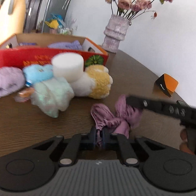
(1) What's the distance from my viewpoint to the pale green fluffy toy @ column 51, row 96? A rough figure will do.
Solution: 15 cm
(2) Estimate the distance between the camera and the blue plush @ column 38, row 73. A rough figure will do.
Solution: 20 cm
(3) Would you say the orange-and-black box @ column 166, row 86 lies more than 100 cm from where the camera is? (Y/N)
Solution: N
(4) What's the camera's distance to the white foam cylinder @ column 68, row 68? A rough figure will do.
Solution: 18 cm
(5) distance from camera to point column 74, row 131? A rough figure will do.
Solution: 17 cm
